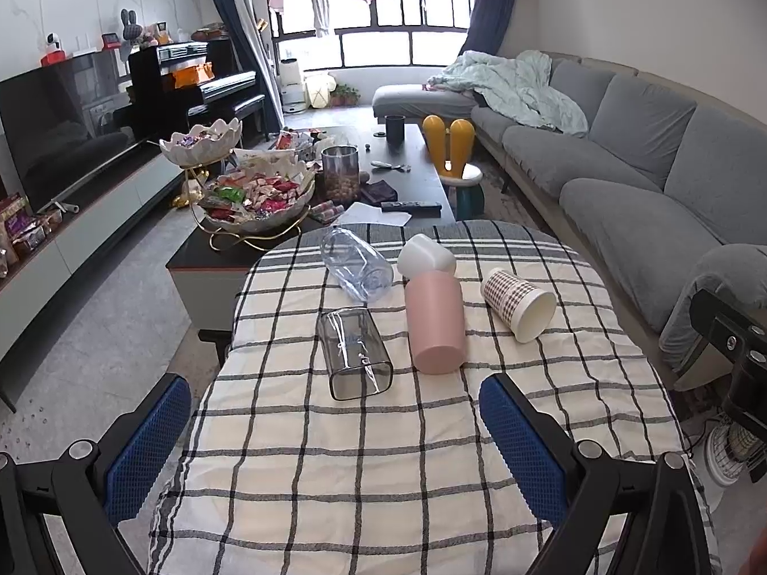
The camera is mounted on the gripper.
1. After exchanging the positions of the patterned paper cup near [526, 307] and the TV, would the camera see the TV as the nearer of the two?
Yes.
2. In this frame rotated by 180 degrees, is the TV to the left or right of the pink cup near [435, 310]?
Right.
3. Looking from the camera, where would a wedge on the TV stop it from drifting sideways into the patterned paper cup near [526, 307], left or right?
Right.
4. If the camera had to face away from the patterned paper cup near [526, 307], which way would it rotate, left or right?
Left.
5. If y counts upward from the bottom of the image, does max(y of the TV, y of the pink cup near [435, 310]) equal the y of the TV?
Yes.
